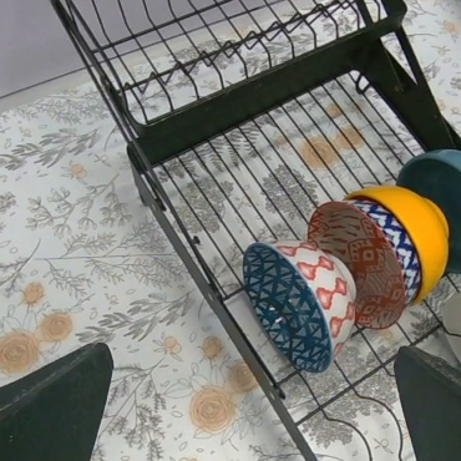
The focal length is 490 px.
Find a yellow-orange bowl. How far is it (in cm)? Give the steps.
Pixel: (425, 224)
Endpoints: (382, 186), (440, 277)
Span in the image = √((440 - 382)² + (277 - 186)²) = 108 px
Physical span ≈ 8.7 cm
Distance from the camera = focal length × physical span / span in the image = 490 × 8.7 / 108 = 39.5 cm
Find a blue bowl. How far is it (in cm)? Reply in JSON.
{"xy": [450, 177], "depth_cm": 40.6}
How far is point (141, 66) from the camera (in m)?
0.53
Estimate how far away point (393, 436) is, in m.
0.45
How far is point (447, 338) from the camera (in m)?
0.46
